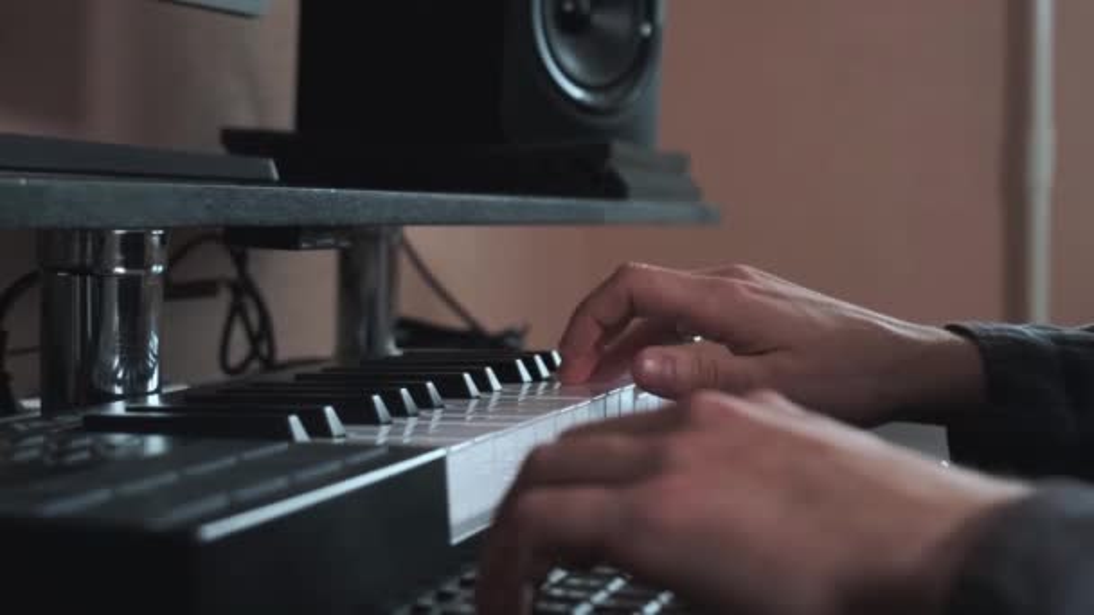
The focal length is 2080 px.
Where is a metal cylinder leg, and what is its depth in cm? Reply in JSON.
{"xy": [99, 315], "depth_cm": 95.3}
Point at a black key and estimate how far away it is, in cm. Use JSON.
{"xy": [200, 425], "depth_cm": 80.4}
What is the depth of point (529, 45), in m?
1.304
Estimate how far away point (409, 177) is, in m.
1.285
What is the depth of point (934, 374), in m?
1.010
